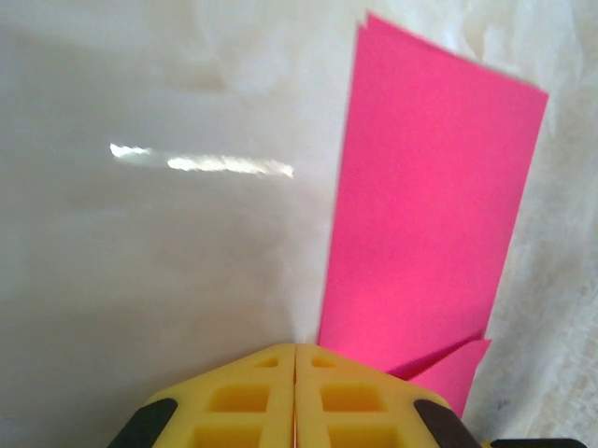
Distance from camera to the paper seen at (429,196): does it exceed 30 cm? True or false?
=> false
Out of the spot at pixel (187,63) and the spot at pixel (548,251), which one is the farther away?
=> Farther: the spot at pixel (548,251)
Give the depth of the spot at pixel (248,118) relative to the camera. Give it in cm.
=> Somewhere near 7.1 cm.
